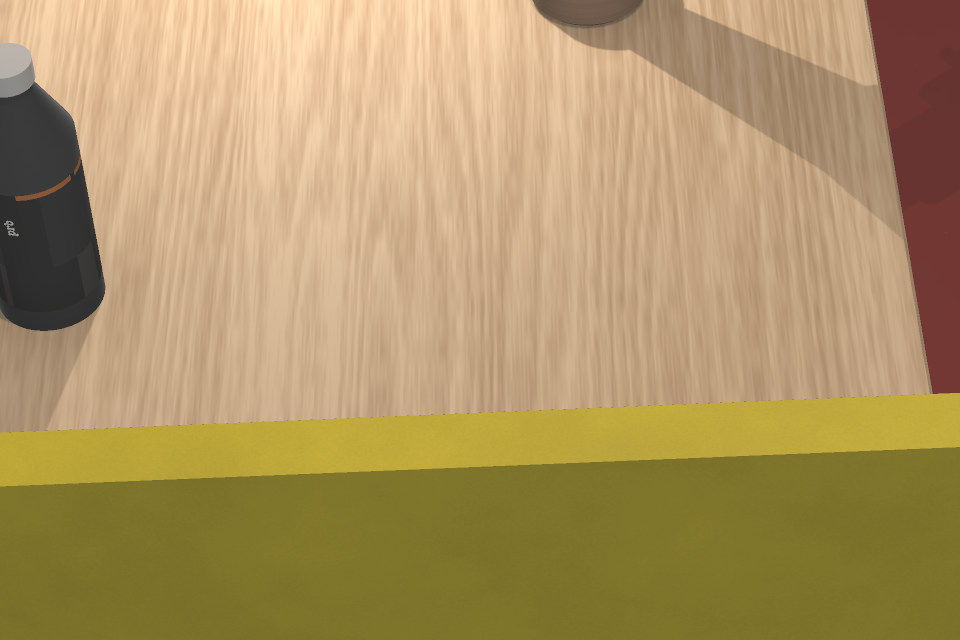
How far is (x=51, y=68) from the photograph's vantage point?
6.055 ft

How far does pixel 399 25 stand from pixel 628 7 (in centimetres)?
14.4

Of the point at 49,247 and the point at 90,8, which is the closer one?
the point at 49,247

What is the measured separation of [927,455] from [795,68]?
1.041 metres

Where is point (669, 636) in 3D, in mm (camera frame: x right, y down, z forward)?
(54, 90, 843)

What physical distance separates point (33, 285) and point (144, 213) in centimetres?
11.4

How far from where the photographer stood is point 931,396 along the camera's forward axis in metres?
0.802

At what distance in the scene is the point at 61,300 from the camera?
5.461 ft

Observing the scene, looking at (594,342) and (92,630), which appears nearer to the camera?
(92,630)

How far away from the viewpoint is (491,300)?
1.679 m

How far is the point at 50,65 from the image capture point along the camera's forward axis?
6.062ft

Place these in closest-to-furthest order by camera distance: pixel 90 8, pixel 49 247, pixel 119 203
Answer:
pixel 49 247 → pixel 119 203 → pixel 90 8

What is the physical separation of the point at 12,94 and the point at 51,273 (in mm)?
119

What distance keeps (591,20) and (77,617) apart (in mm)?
1060

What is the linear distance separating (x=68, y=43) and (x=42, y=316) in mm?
258

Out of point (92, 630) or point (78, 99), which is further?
point (78, 99)

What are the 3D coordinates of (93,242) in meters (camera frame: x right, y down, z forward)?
(-0.218, -0.044, 1.666)

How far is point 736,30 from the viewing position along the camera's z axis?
184.0cm

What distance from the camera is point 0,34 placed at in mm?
1872

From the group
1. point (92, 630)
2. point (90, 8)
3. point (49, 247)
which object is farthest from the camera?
point (90, 8)

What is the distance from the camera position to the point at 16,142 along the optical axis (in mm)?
1589

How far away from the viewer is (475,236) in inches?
67.61

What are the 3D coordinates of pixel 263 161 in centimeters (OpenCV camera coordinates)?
(-13.0, -9.5, 177.3)
